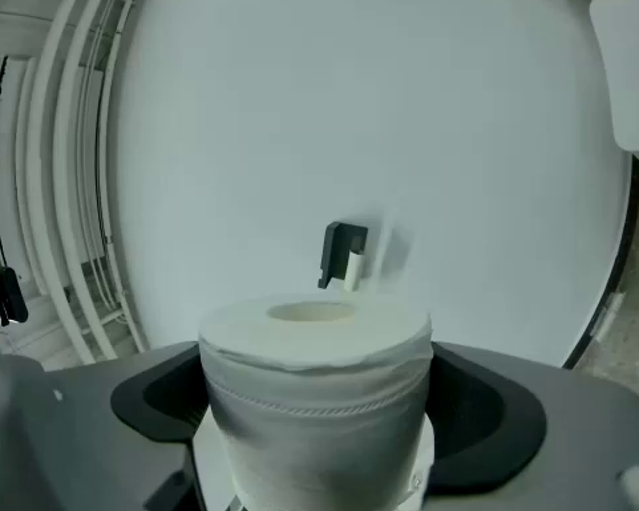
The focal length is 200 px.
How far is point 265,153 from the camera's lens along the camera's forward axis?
0.799ft

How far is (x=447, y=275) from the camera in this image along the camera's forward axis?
260mm

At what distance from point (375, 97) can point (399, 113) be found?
0.04 metres

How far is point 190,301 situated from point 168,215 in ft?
0.55

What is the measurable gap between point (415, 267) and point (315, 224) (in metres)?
0.15

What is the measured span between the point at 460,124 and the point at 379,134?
0.360ft

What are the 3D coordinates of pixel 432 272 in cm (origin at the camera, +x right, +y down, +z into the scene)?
(15.9, 2.6, 26.3)

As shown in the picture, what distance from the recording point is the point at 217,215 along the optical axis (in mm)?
279

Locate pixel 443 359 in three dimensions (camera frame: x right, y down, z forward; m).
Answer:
(0.052, 0.045, 0.074)

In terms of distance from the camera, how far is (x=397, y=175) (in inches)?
9.22

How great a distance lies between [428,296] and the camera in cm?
27.4

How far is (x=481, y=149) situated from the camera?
0.20m

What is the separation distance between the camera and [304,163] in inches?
9.63

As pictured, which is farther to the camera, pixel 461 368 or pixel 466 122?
pixel 466 122

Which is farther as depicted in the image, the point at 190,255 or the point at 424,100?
the point at 190,255

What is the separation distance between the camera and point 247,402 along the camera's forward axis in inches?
2.53

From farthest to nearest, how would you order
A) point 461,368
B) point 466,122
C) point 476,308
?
point 476,308 → point 466,122 → point 461,368

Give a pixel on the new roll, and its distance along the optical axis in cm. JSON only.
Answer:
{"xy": [315, 365], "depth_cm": 6.0}
